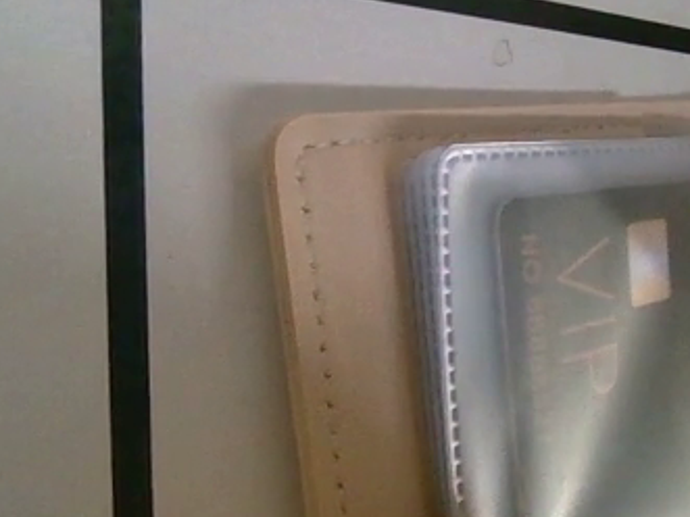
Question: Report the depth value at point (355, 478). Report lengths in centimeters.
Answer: 9.4 centimeters

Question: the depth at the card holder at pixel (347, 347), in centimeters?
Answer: 9.4 centimeters

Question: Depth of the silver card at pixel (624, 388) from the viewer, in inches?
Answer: 4.1 inches

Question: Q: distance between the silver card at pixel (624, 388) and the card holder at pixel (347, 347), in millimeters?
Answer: 38 millimeters

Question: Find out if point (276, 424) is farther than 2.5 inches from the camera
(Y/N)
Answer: Y

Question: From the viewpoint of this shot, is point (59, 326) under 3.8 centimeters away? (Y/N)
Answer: N

